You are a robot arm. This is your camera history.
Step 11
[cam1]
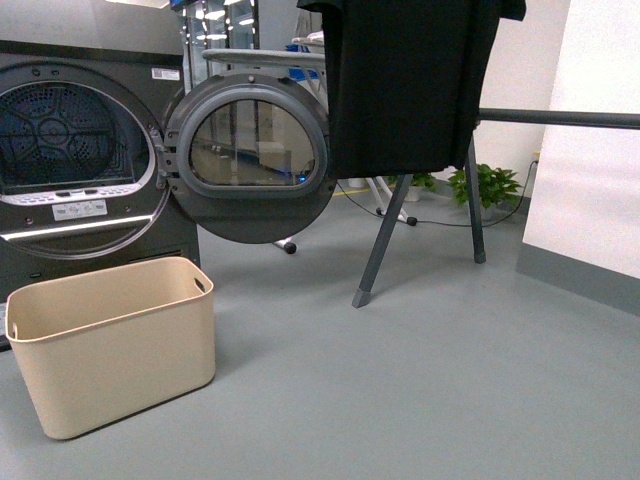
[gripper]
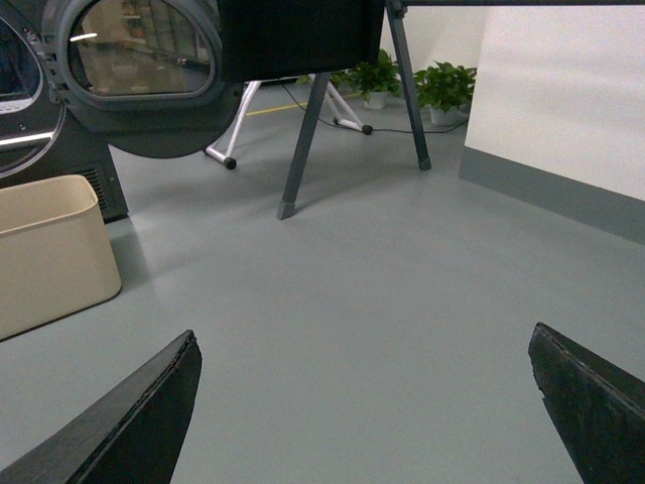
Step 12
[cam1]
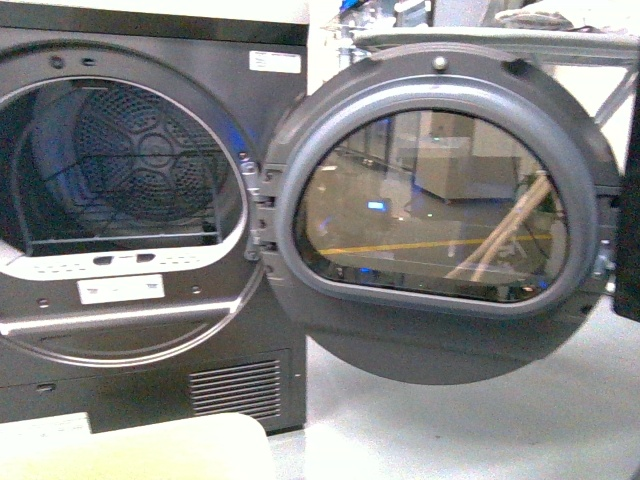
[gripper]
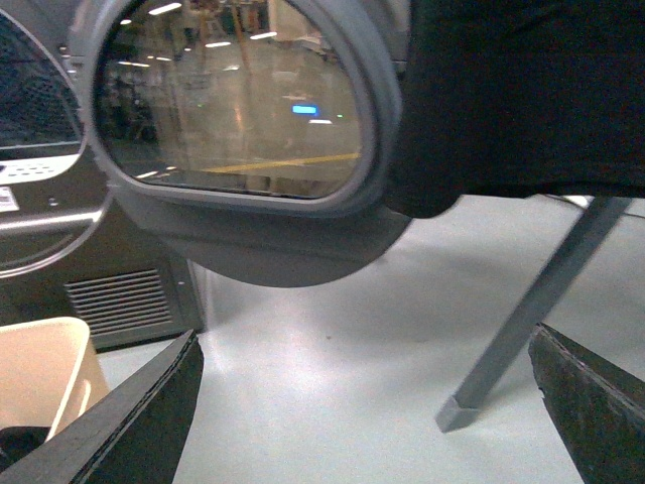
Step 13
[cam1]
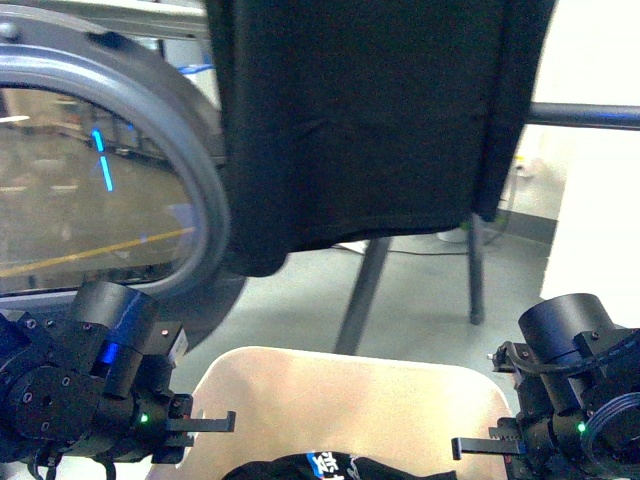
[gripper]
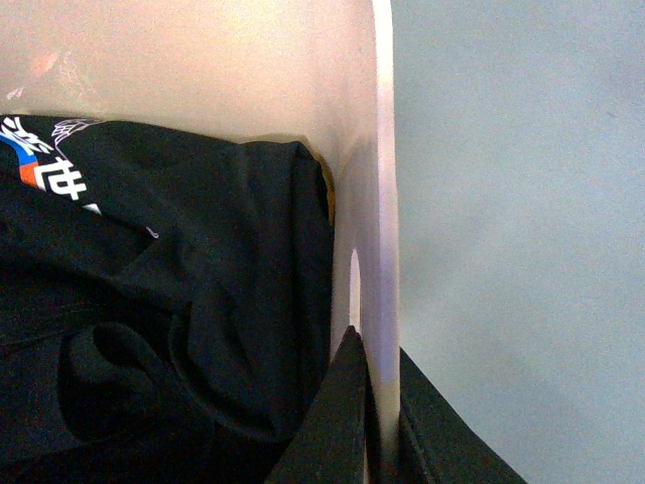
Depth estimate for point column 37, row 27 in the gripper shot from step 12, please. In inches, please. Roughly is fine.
Roughly 23 in
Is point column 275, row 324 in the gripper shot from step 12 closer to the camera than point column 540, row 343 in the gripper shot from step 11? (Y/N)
N
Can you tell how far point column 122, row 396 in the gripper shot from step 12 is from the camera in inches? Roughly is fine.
Roughly 3 in
